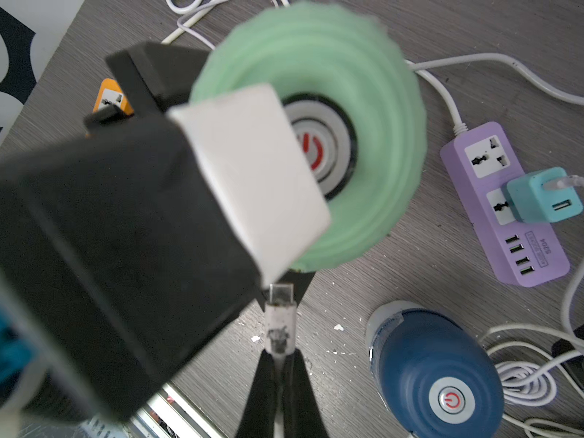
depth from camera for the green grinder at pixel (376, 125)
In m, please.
0.069
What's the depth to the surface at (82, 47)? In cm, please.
38.0
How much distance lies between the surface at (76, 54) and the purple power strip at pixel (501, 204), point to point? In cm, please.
61.4
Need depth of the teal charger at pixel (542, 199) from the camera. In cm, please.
21.2
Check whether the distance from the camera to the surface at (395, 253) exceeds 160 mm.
yes
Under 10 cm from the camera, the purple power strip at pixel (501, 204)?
no
